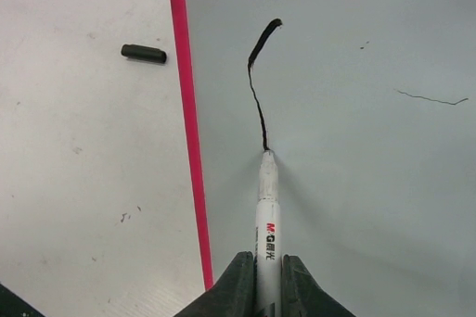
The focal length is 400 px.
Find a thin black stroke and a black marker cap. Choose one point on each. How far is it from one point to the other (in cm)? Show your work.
Thin black stroke: pixel (260, 108), depth ≈ 16.2 cm
Black marker cap: pixel (143, 54), depth ≈ 37.9 cm
Gap across the image ≈ 16.1 cm
Depth gap = 37.9 - 16.2 = 21.7 cm
Straight-line distance = sqrt(gap across the image^2 + depth gap^2) = sqrt(16.1^2 + 21.7^2) = 27.0 cm
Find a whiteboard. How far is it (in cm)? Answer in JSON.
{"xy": [442, 177], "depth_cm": 16.3}
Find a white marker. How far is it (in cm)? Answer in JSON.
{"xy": [266, 205], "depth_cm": 14.6}
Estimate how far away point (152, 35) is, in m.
0.39
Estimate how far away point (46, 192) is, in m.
0.37
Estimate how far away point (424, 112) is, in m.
0.15
